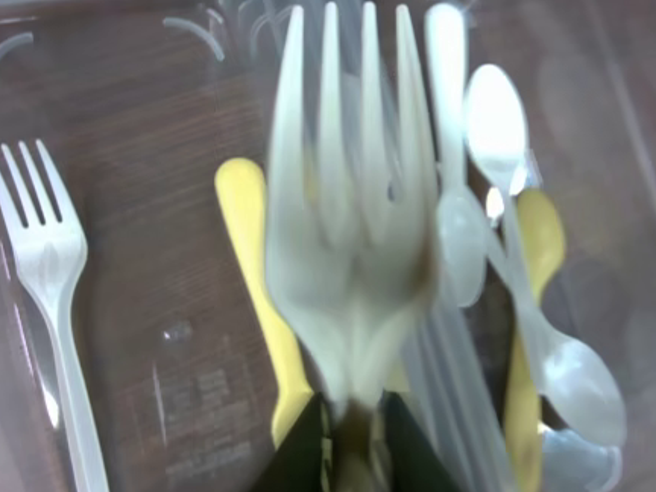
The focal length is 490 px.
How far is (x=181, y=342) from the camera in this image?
0.717ft

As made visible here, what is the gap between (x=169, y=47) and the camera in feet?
0.759

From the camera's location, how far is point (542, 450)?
24.5 centimetres

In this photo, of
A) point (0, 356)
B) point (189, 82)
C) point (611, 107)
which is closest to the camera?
point (0, 356)

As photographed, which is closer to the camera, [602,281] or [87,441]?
[87,441]

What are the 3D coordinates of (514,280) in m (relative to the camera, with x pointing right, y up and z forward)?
(0.097, -0.018, 0.250)

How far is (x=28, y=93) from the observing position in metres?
0.217

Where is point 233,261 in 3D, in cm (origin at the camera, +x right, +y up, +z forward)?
(-4.2, -0.7, 22.7)

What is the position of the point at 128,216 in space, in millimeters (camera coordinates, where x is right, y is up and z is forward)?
(-86, 13, 220)

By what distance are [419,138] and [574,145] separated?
10.2cm

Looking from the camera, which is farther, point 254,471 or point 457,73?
point 457,73

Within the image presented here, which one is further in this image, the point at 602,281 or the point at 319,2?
the point at 602,281

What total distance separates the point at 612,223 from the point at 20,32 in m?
0.314

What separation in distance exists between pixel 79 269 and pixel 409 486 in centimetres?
19.2

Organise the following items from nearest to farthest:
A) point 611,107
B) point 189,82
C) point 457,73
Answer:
point 189,82, point 457,73, point 611,107

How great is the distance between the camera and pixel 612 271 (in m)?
0.273

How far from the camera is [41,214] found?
0.212m

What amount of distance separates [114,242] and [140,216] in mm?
15

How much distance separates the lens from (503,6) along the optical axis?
0.278m

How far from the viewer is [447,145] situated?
251 millimetres

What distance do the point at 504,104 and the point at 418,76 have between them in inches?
1.97

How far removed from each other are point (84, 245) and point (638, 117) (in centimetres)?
31.5

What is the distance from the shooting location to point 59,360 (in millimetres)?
208
